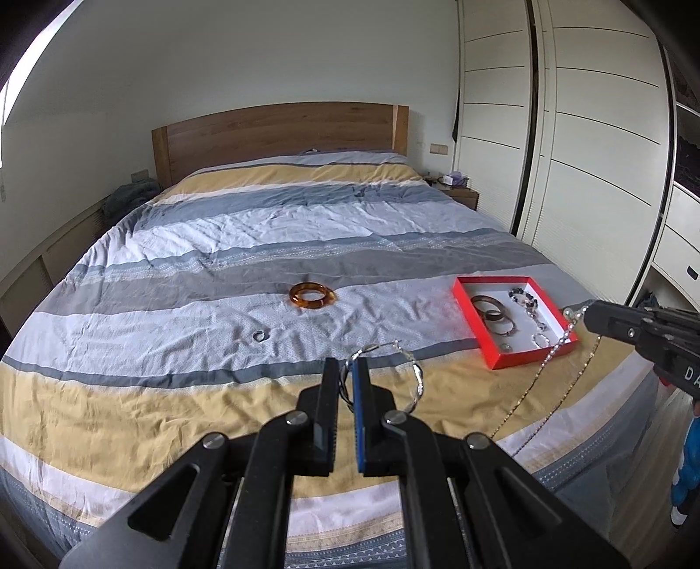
Judge whether the red box at pixel [503, 361] lies more than 7in away from the camera. Return a boolean.

true

For this image, determine the depth of the point at [203, 265].

24.1in

What depth would a depth sensor at the camera report for the point at [439, 130]?

71.3in

Camera-to-point at [565, 321] range?

15.6in

The point at [457, 355] closer than 9in to the lens? Return a boolean.

false

Tell me the distance from the viewpoint to the point at [152, 165].

57.0in

